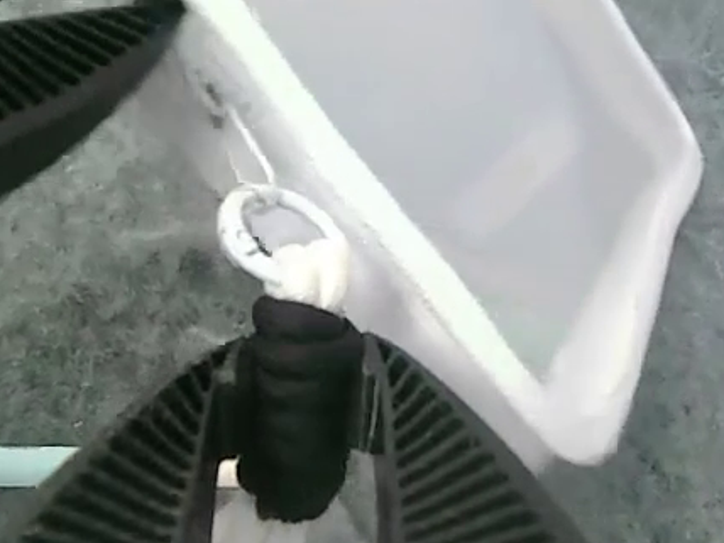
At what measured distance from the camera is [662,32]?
0.321 metres

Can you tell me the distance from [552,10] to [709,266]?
0.120 m

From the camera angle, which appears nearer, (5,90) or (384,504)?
(384,504)

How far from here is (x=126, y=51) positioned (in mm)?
154

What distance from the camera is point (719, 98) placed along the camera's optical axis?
1.044 ft

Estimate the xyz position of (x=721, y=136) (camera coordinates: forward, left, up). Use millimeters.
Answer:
(314, -147, 56)

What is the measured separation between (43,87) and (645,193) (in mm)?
242

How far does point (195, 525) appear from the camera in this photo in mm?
98

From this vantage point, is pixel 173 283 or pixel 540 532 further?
pixel 173 283

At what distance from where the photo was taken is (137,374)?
25.9 cm

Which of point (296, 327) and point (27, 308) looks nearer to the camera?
point (296, 327)

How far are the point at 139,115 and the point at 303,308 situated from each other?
7.07 inches

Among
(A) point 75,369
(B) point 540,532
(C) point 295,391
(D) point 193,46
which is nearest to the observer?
(B) point 540,532

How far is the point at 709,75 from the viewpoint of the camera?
0.321 meters

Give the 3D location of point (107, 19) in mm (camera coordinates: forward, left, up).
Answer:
(159, 54, 54)

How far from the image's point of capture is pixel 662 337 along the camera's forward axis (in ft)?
0.947

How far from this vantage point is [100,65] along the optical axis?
150mm

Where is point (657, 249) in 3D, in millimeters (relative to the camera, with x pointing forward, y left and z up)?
(298, -114, 9)

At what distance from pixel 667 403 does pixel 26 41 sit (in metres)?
0.243

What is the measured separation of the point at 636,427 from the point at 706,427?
2.7 cm

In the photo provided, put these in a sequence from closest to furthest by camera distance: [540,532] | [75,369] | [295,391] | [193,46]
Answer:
[540,532]
[295,391]
[193,46]
[75,369]

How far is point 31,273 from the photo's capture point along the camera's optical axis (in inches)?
10.32
